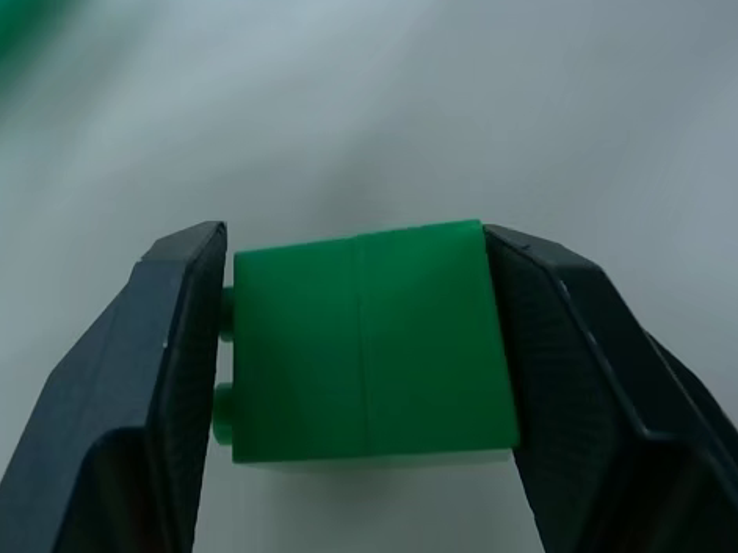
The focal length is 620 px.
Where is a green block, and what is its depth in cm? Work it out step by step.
Position in the image: (367, 362)
Endpoints: (233, 352), (502, 334)
Size in the image = √((502 − 233)² + (352 − 334)²) = 270 px
Real size ≈ 3.7 cm
Distance from the camera = focal length × real size ÷ size in the image = 620 × 3.7 ÷ 270 = 8.5 cm
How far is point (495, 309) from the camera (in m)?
0.084
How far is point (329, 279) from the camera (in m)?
0.089
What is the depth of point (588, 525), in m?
0.064
